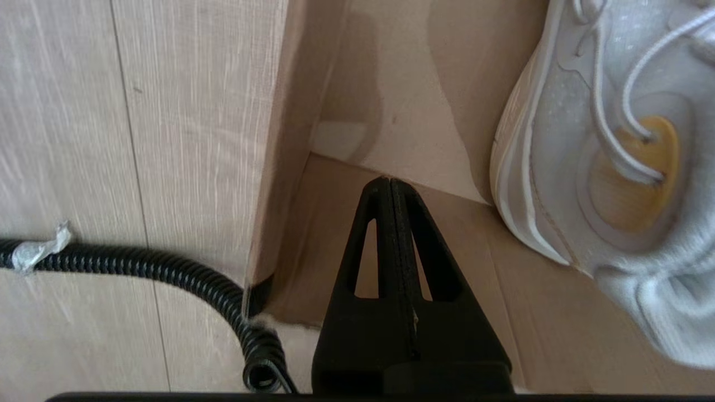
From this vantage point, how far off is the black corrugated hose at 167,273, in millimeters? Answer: Approx. 262 mm
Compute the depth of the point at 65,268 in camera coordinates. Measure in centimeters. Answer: Approx. 26.3 cm
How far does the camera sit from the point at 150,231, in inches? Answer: Approx. 10.4 in
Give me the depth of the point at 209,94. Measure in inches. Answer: Approx. 8.0 in
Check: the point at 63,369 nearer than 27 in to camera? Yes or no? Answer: Yes
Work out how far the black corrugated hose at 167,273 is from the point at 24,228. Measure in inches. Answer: Approx. 4.3 in
